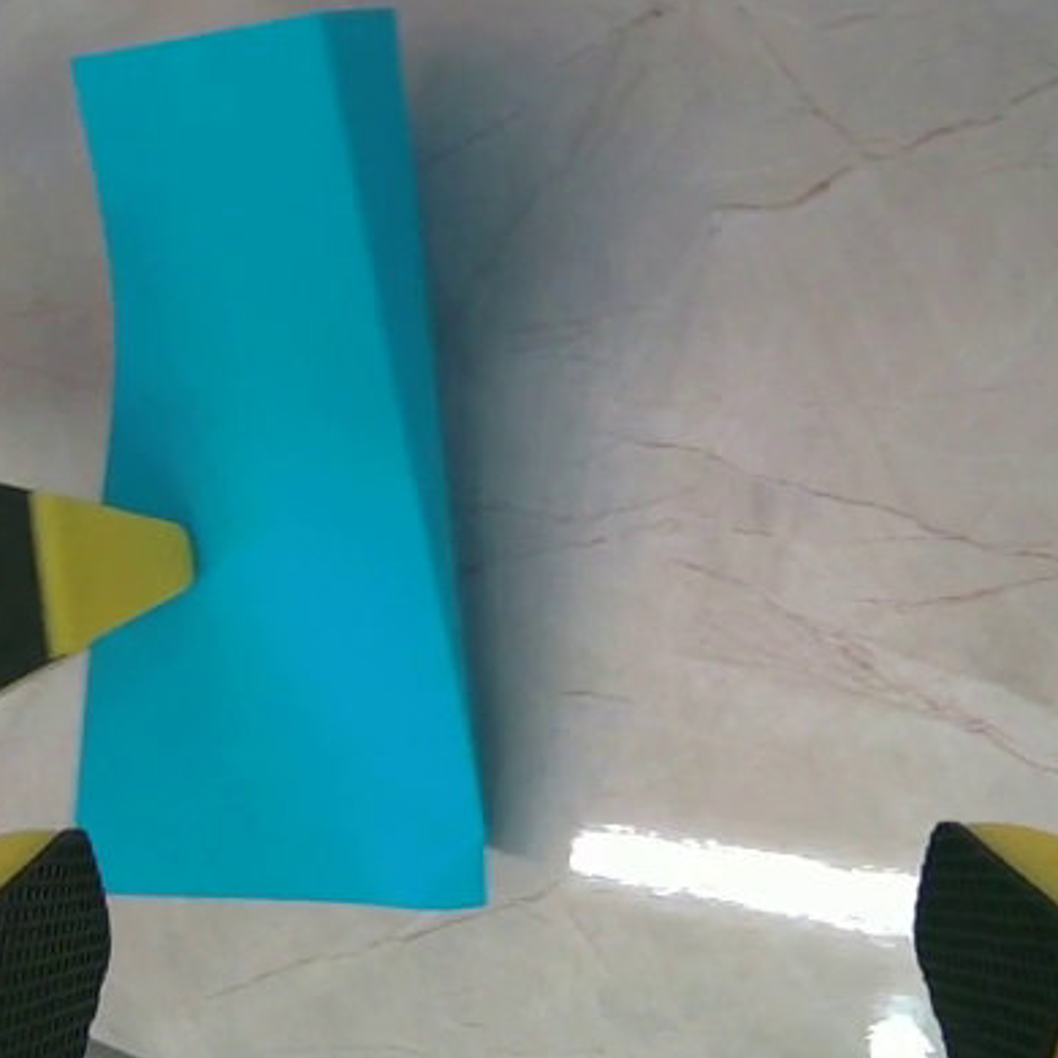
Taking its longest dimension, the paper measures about 0.19 metres.
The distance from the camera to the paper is 0.25 metres.
